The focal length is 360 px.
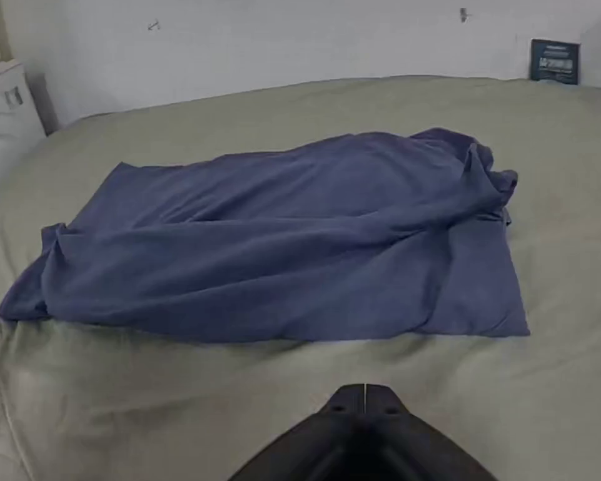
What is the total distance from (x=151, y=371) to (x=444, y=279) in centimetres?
26.3

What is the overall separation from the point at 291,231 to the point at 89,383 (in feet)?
0.774

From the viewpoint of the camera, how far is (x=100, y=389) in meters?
0.268

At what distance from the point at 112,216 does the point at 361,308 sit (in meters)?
0.377

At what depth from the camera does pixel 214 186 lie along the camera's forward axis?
467mm

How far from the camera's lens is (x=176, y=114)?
0.920 m

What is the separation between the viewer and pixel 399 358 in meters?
0.249

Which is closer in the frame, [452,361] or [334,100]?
[452,361]

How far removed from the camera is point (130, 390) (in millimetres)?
265

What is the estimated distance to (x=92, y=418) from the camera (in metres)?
0.246

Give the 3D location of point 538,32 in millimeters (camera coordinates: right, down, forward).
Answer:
(680, -633, 773)

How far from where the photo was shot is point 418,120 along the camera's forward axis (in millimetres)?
602

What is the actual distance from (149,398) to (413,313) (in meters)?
0.223

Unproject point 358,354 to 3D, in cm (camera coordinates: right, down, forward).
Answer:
(4.2, 8.7, 25.9)

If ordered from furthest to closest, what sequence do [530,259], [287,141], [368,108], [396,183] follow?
1. [368,108]
2. [287,141]
3. [396,183]
4. [530,259]

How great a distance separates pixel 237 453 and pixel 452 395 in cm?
15.3

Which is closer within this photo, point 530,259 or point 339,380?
point 339,380

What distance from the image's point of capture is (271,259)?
318 mm

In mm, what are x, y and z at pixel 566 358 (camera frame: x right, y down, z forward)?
(198, 94, 208)

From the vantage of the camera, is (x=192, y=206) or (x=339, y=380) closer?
(x=339, y=380)

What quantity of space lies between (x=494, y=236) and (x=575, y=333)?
119 mm

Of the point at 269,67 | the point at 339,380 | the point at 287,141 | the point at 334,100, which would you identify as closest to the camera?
the point at 339,380

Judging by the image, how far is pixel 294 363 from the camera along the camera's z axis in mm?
263
